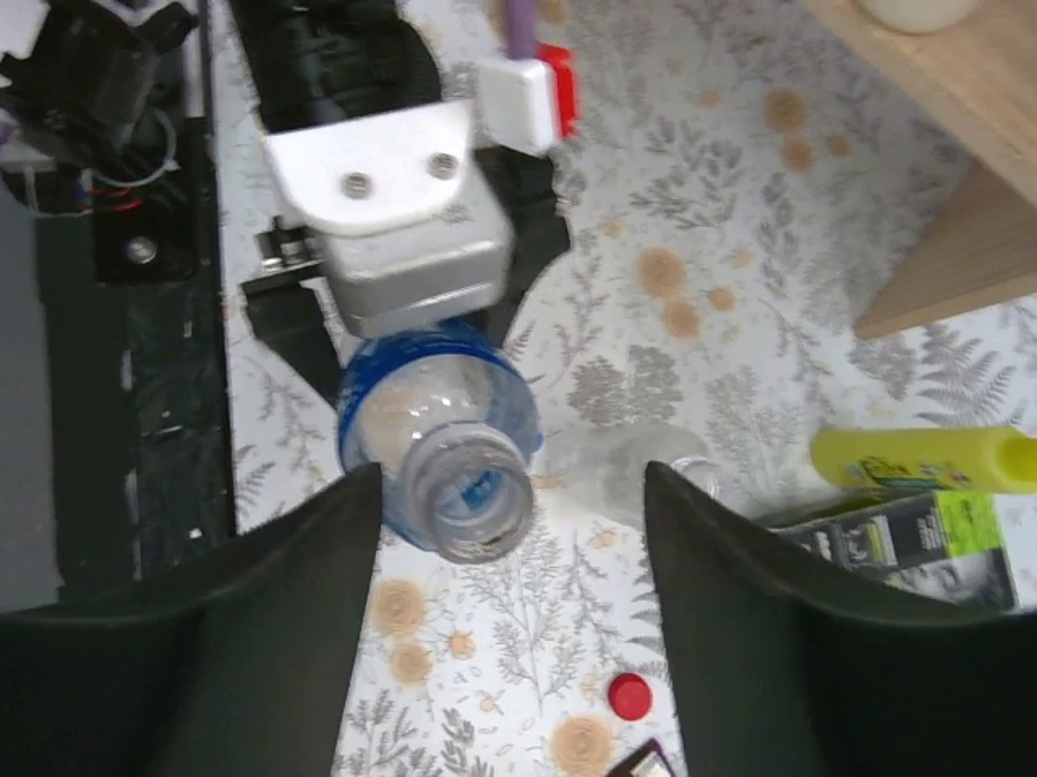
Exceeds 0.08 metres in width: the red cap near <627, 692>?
No
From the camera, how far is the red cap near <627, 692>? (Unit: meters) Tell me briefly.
Somewhere near 0.466 metres.
